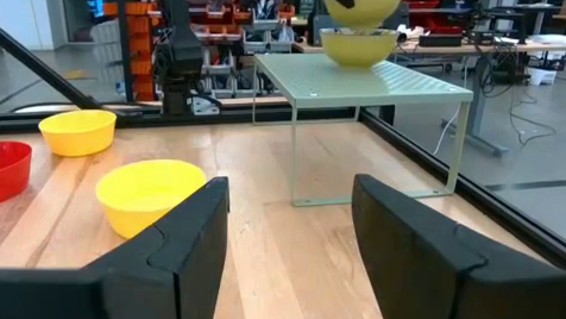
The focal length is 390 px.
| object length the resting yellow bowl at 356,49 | 0.103m |
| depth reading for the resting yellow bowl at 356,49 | 0.539m |
